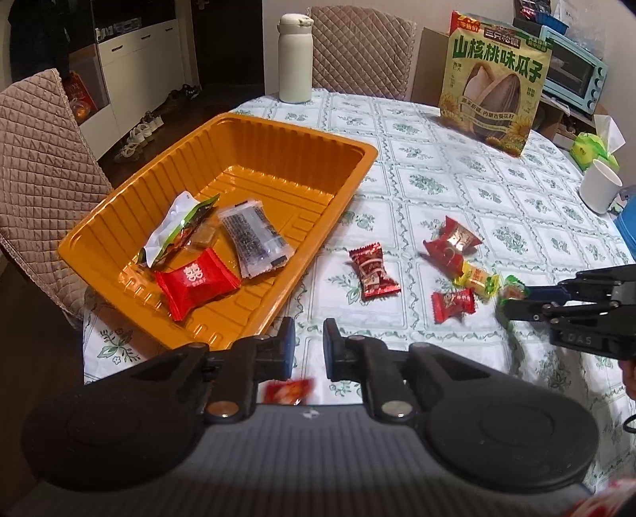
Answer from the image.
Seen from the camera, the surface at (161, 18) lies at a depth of 1.8 m.
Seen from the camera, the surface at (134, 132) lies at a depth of 1.8 m.
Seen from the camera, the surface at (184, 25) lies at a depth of 2.1 m.
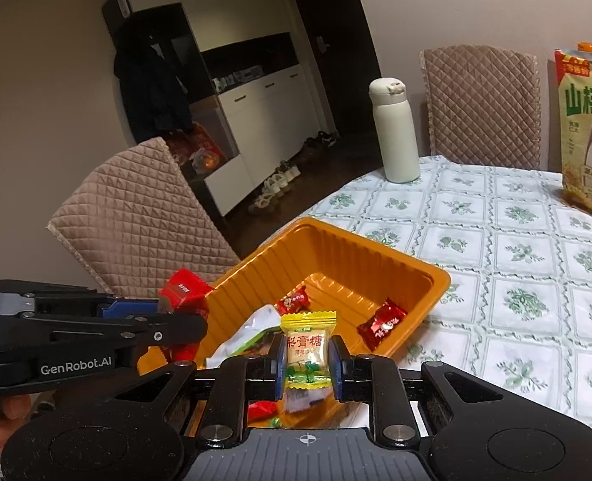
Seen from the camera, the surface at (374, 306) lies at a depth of 0.3 m.
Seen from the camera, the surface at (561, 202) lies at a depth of 0.4 m.
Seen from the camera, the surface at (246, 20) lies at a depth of 2.1 m.
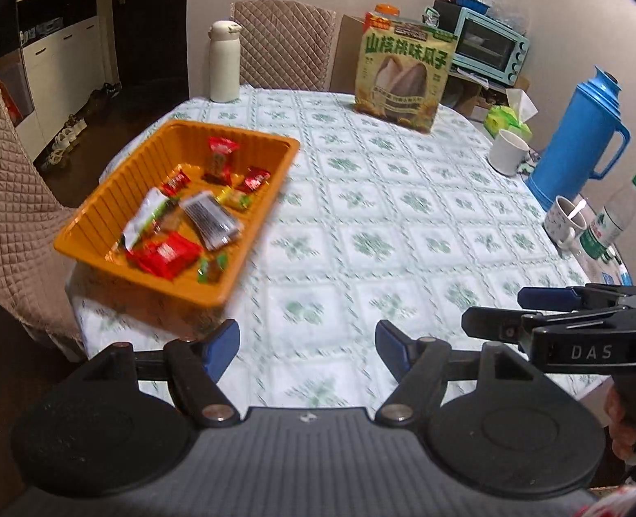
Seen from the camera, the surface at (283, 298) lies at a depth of 0.3 m.
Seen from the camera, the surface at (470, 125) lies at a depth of 0.7 m.
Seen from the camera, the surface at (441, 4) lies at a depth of 1.0 m.
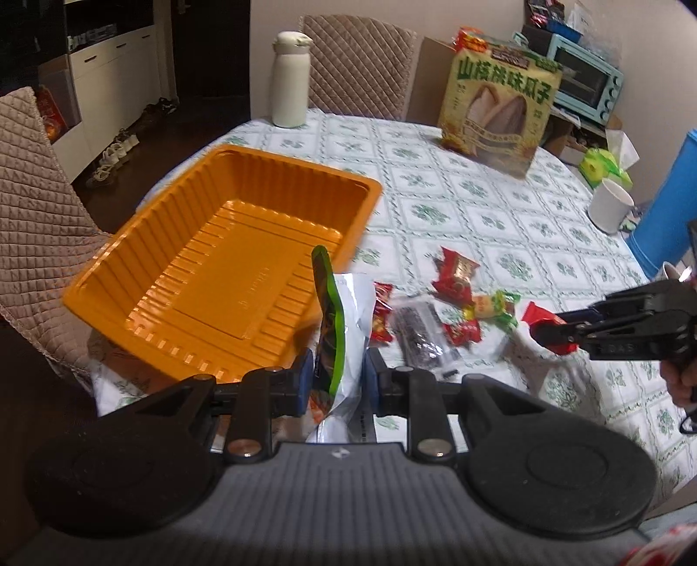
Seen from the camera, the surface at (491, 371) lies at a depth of 0.3 m.
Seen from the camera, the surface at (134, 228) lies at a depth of 0.3 m.
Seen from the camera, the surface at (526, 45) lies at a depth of 0.9 m.
